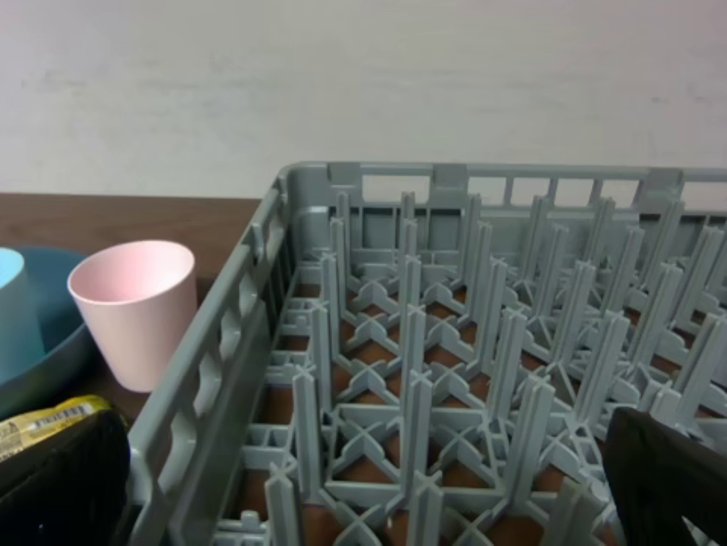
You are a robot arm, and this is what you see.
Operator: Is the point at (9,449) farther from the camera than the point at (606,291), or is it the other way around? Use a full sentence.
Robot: Between the point at (606,291) and the point at (9,449), the one that lies farther from the camera is the point at (606,291).
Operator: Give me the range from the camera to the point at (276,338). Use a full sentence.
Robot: Looking through the camera, the point at (276,338) is about 36 cm away.
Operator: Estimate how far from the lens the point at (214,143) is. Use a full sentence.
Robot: The point at (214,143) appears at a camera distance of 59 cm.
